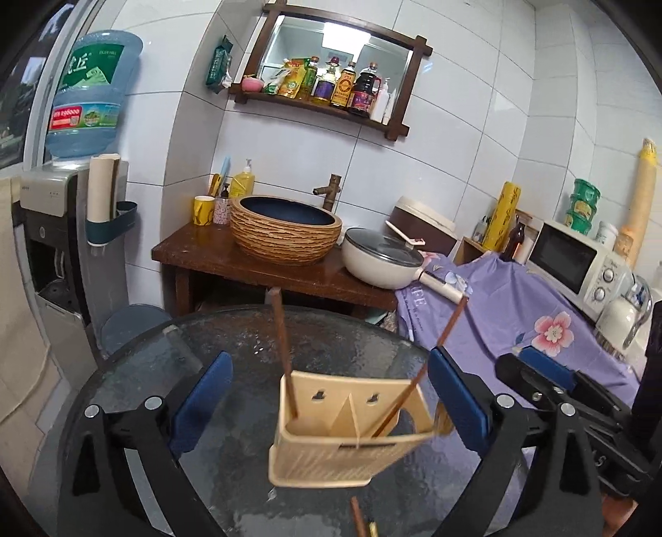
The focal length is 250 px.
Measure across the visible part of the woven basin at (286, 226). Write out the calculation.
Actual span: about 33.8 cm
Edge pixels: (230, 219), (334, 244)
Span in the image = sqrt((334 - 230)^2 + (244 - 219)^2) = 107 px
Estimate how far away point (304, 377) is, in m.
0.22
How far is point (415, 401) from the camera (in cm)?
23.4
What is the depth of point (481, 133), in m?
0.96
